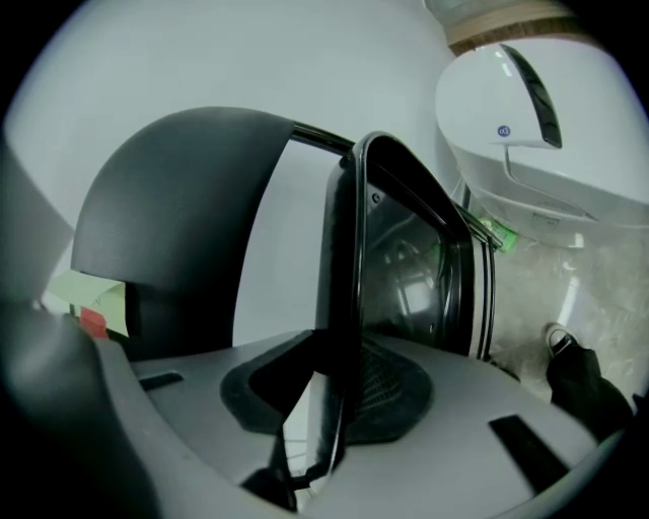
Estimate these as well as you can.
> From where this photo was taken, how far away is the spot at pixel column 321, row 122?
25 centimetres
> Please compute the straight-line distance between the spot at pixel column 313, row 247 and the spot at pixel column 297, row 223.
6 centimetres
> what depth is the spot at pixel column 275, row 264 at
27 centimetres
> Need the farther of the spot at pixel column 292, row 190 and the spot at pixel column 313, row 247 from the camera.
the spot at pixel column 313, row 247
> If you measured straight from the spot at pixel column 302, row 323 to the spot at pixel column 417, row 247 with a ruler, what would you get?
26 centimetres
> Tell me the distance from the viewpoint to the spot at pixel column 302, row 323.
31 centimetres
